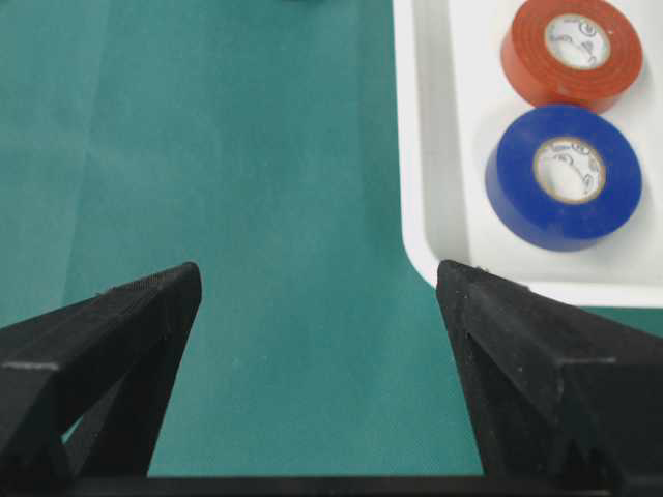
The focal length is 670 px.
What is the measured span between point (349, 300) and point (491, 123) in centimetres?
12.7

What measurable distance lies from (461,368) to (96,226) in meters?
0.232

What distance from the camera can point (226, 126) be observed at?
347 mm

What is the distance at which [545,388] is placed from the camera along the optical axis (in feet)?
0.311

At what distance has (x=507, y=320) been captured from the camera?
11.1cm

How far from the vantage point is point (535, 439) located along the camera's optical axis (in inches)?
4.75

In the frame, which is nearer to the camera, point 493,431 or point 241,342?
point 493,431

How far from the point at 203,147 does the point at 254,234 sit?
54 millimetres

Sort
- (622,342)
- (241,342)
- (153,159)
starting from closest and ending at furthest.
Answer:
(622,342)
(241,342)
(153,159)

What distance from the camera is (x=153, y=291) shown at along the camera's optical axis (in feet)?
0.424

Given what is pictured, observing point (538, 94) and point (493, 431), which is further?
point (538, 94)

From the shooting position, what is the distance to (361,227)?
1.096ft

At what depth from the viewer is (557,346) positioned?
0.316 ft

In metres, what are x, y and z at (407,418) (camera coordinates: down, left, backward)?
(0.072, -0.036, -0.303)

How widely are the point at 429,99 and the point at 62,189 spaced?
193 millimetres

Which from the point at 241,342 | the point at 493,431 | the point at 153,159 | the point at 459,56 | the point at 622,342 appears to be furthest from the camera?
the point at 459,56

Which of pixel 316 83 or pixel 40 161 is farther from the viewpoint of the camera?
pixel 316 83

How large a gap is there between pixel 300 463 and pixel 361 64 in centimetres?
21.1

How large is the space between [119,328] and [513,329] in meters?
0.064

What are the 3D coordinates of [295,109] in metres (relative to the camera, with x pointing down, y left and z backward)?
(-0.079, 0.017, -0.354)

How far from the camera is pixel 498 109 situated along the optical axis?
365 millimetres

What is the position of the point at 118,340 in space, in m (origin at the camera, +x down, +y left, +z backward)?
(0.013, 0.035, -0.112)

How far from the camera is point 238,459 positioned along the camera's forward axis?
0.290m
